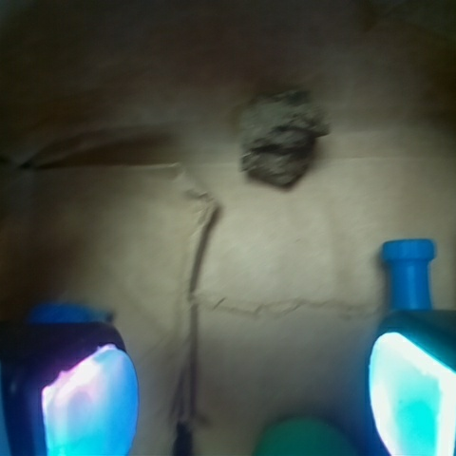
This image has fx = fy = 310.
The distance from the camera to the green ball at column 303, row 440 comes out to 3.8 in.
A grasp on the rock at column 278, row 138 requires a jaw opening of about 1.1 in.
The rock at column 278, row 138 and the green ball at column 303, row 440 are 3.9 in apart.
